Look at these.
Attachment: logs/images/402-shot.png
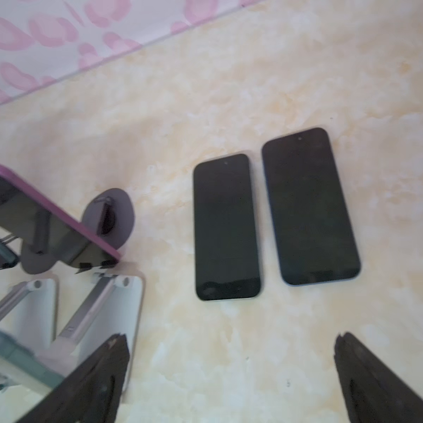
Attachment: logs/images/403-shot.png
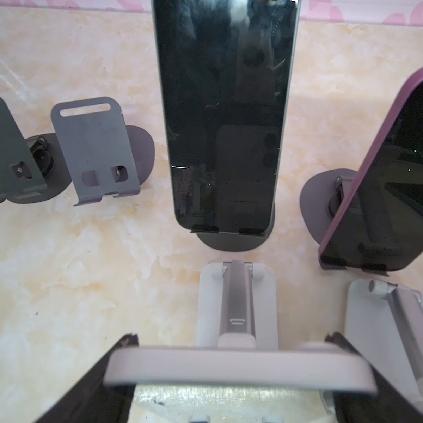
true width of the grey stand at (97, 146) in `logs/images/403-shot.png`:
8.9 centimeters
